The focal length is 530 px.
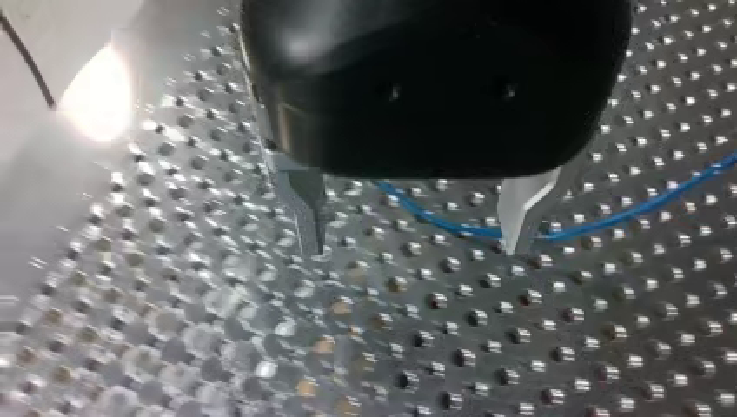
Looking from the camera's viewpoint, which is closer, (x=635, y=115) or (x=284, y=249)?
(x=284, y=249)

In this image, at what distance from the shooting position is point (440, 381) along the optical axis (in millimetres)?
238

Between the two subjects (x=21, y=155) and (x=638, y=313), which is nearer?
(x=638, y=313)

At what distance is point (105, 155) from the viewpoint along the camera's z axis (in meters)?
0.287

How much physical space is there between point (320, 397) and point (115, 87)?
0.695ft

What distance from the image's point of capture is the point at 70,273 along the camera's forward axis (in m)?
0.259

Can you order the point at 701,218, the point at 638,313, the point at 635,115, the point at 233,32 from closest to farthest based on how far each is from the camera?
the point at 638,313
the point at 701,218
the point at 635,115
the point at 233,32

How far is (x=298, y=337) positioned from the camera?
0.246m

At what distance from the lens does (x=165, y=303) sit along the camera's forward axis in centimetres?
25.3

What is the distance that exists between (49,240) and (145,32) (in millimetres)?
140

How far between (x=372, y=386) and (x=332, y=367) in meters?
0.020

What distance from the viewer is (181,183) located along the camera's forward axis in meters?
0.280

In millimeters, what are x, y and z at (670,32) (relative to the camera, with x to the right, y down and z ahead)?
(181, -118, 324)

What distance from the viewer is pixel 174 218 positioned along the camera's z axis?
10.69 inches

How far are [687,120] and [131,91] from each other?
0.315 m

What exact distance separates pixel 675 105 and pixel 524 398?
0.191m

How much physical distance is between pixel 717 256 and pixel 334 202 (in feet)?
0.632

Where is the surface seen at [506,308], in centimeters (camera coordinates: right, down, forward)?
(6.3, 4.0, 25.2)

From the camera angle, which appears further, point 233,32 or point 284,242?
point 233,32

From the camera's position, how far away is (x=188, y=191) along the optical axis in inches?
10.93

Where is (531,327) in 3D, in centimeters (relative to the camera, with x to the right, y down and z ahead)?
(7.3, 4.8, 24.8)

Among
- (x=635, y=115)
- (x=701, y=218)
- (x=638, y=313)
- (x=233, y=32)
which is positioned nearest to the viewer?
(x=638, y=313)

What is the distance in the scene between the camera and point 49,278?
0.258 meters
